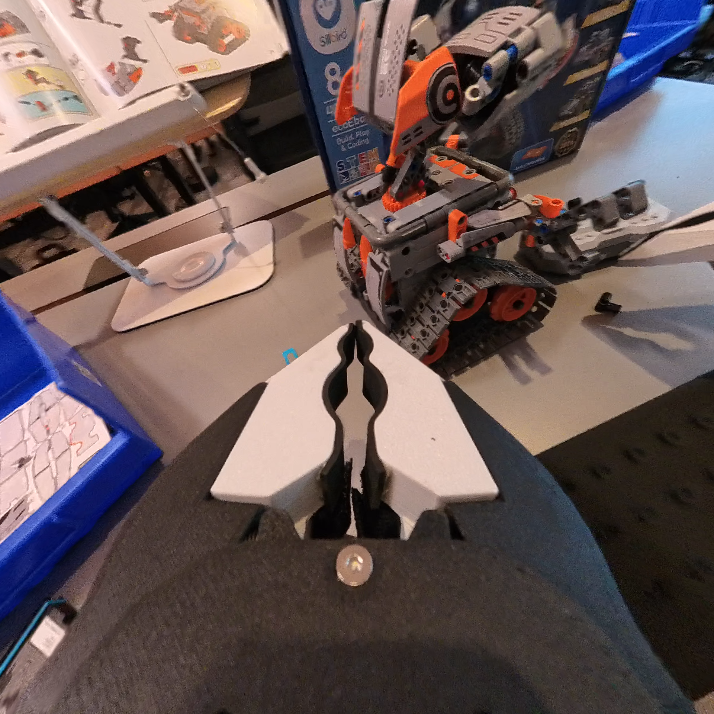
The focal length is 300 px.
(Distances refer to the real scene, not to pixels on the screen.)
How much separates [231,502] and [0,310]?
461mm

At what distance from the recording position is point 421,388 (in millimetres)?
93

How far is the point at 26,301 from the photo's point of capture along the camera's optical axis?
50.0 cm

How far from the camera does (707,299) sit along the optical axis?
229mm

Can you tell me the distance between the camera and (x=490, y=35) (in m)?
0.122

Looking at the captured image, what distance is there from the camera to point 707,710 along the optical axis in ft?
0.402

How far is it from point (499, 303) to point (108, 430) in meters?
0.364

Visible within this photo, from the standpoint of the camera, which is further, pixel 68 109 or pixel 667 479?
pixel 68 109

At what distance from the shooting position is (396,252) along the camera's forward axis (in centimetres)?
17.9

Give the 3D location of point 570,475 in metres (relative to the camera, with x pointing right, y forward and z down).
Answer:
(0.120, 0.168, 0.067)

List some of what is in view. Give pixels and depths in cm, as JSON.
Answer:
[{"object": "stand", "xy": [193, 270], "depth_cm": 40.8}, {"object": "dark blue product box", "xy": [541, 116], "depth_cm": 33.7}]

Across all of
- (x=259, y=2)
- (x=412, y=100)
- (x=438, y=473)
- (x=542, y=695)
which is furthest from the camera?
(x=259, y=2)

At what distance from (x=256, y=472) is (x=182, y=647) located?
30 mm

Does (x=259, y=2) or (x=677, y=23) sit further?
(x=677, y=23)

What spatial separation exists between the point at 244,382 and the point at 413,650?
27.3 cm

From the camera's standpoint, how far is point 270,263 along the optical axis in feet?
1.290

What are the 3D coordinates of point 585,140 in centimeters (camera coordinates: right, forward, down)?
(30.3, 39.7, -28.7)

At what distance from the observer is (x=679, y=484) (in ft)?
0.499
